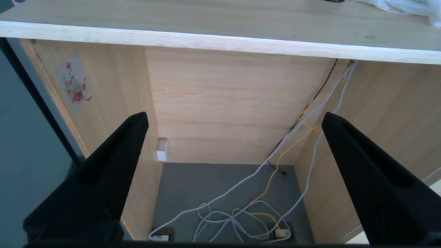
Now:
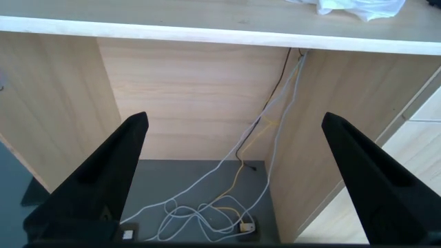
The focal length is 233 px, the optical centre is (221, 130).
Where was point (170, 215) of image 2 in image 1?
[205, 220]
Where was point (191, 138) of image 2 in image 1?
[224, 143]
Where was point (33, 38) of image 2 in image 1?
[106, 46]
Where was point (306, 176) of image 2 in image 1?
hidden
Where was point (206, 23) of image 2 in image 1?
[347, 40]
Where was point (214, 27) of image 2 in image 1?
[359, 45]
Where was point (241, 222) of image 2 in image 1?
[277, 228]
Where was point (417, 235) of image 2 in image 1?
on the gripper
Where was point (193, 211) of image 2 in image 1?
[227, 216]
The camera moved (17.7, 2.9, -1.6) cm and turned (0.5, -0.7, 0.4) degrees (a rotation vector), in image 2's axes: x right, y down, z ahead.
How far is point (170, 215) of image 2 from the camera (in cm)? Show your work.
Same point in image 1: (205, 220)
Lens distortion: small
Without the rotation = (205, 220) rotated by (-0.5, 0.7, -0.4) degrees = (208, 222)
Disparity in x = 208 − 170 = 38 px
Pixels from centre = 208 − 221 = -13 px
Depth = (focal length × move right − pixels from centre × move ahead) / disparity = (233 × 17.7 − (-13) × (-1.6)) / 38 = (4124.1 − 20.8) / 38 = 4103.3 / 38 = 108.0 cm
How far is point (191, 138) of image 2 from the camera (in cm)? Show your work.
Same point in image 1: (224, 143)
Lens distortion: small
Without the rotation = (224, 143) rotated by (-0.5, 0.7, -0.4) degrees = (227, 145)
Disparity in x = 227 − 191 = 36 px
Pixels from centre = 227 − 221 = 6 px
Depth = (focal length × move right − pixels from centre × move ahead) / disparity = (233 × 17.7 − 6 × (-1.6)) / 36 = (4124.1 − (-9.6)) / 36 = 4133.7 / 36 = 114.8 cm
